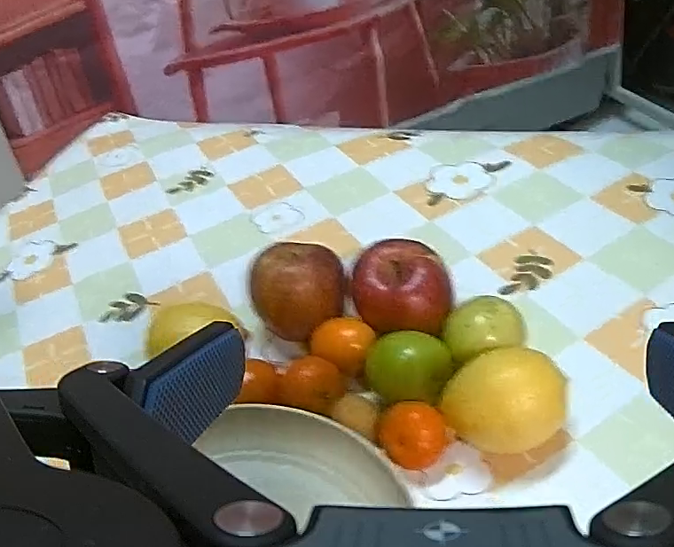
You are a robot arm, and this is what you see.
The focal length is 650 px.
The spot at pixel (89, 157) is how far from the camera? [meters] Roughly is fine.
0.72 m
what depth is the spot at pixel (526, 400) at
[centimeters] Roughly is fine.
31 cm
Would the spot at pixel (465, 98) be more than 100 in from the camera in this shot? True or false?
false
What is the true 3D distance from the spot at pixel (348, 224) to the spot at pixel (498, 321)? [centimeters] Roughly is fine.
19 cm
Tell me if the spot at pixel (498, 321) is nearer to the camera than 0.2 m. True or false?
false
